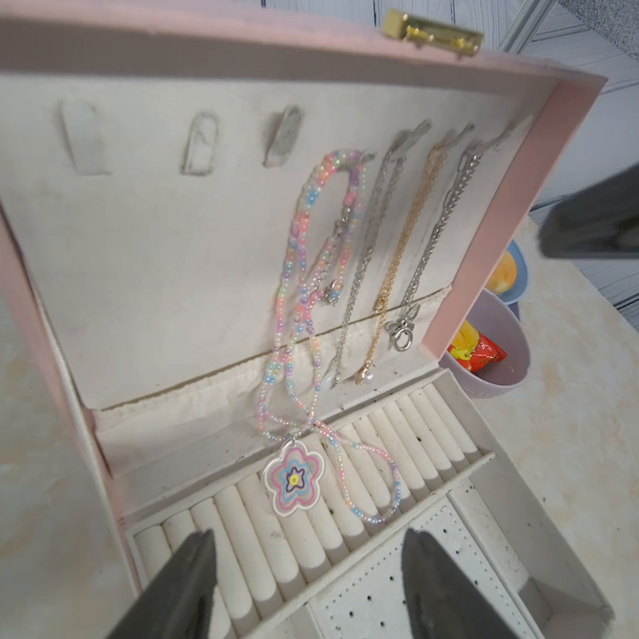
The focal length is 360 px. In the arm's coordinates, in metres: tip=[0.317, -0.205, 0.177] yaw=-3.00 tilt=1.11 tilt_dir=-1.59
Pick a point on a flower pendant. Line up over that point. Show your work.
Flower pendant: at (292, 473)
Going straight down, the gripper lands at: (236, 568)
Offset right in the picture ≈ 0.026 m
Offset up in the picture ≈ 0.042 m
Picture right, in the arm's axes = (cos(yaw), sin(yaw)) = (cos(-3.00), sin(-3.00)) = (-0.990, -0.141)
Picture up, in the arm's axes = (-sin(yaw), cos(yaw)) = (0.141, -0.990)
Move = offset right × picture right + offset up × picture up = 0.026 × (-0.990, -0.141) + 0.042 × (0.141, -0.990) = (-0.020, -0.045) m
Goal = tip + move = (0.317, -0.205) + (-0.020, -0.045) = (0.297, -0.250) m
Distance to move = √((-0.020)² + (-0.045)²) = 0.049 m
Already lined up (within 0.02 m)? 0.049 ≥ 0.02, so no
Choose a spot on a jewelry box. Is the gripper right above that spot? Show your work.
Jewelry box: at (132, 127)
Going straight down, the gripper lands at: (236, 568)
Offset right in the picture ≈ -0.059 m
Offset up in the picture ≈ 0.075 m
Picture right, in the arm's axes = (cos(yaw), sin(yaw)) = (cos(-3.00), sin(-3.00)) = (-0.990, -0.141)
Picture up, in the arm's axes = (-sin(yaw), cos(yaw)) = (0.141, -0.990)
Move = offset right × picture right + offset up × picture up = -0.059 × (-0.990, -0.141) + 0.075 × (0.141, -0.990) = (0.069, -0.066) m
Goal = tip + move = (0.317, -0.205) + (0.069, -0.066) = (0.386, -0.271) m
Distance to move = √(0.069² + (-0.066)²) = 0.095 m
Lined up (within 0.02 m)? 0.095 ≥ 0.02, so no
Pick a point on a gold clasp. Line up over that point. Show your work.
Gold clasp: at (409, 27)
Going straight down, the gripper lands at: (236, 568)
Offset right in the picture ≈ 0.006 m
Offset up in the picture ≈ 0.104 m
Picture right, in the arm's axes = (cos(yaw), sin(yaw)) = (cos(-3.00), sin(-3.00)) = (-0.990, -0.141)
Picture up, in the arm's axes = (-sin(yaw), cos(yaw)) = (0.141, -0.990)
Move = offset right × picture right + offset up × picture up = 0.006 × (-0.990, -0.141) + 0.104 × (0.141, -0.990) = (0.009, -0.104) m
Goal = tip + move = (0.317, -0.205) + (0.009, -0.104) = (0.326, -0.309) m
Distance to move = √(0.009² + (-0.104)²) = 0.104 m
Already lined up (within 0.02 m)? 0.104 ≥ 0.02, so no
